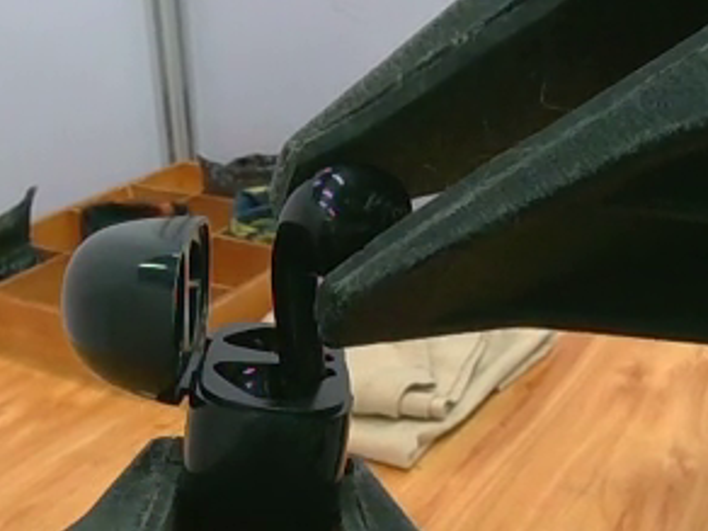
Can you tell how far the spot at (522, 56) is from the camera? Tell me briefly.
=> Roughly 11.9 cm from the viewpoint.
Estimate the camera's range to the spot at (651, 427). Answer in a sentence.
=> The camera is 57.8 cm from the spot at (651, 427).
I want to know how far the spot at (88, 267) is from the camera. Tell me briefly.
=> Around 11.3 cm.
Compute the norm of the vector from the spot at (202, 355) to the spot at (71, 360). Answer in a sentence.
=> It's about 55.7 cm.
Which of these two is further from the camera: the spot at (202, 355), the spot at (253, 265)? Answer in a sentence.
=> The spot at (253, 265) is the farther one.
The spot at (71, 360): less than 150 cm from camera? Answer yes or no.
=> yes
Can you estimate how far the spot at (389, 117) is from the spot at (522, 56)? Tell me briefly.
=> About 1.7 cm, straight-line.
